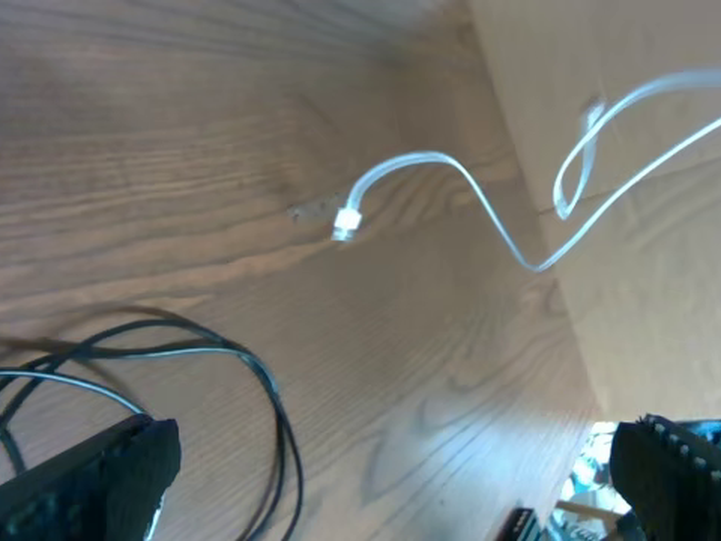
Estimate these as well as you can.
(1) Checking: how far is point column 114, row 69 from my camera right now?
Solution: 35.3 centimeters
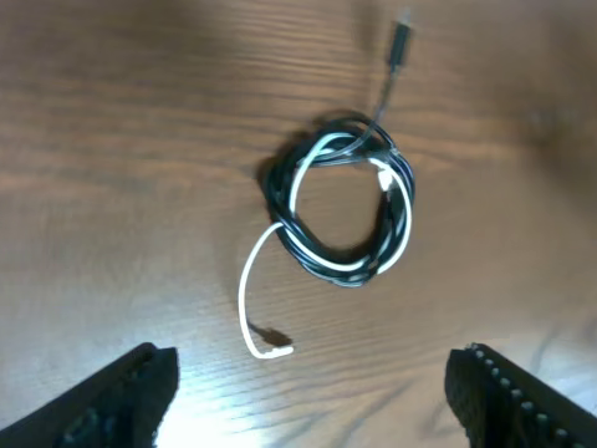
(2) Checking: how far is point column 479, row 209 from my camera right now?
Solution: 37.7 centimeters
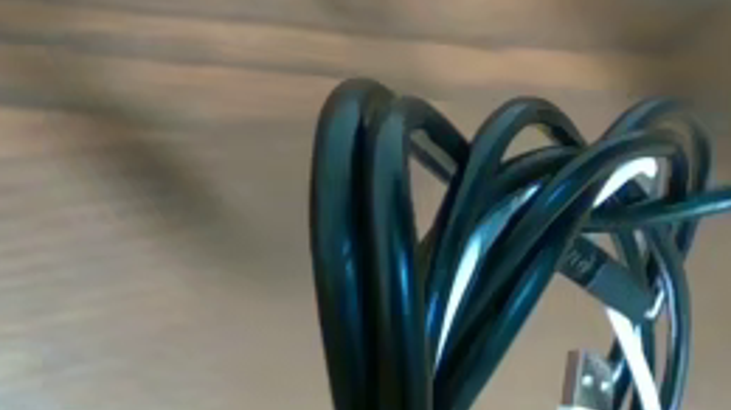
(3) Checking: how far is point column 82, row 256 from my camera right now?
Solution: 25.8 centimeters
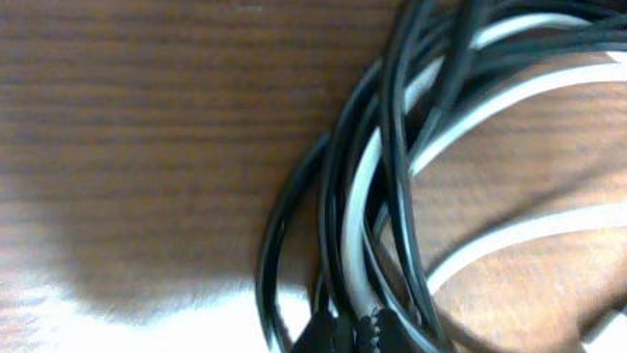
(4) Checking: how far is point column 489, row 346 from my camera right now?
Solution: 12.1 centimeters
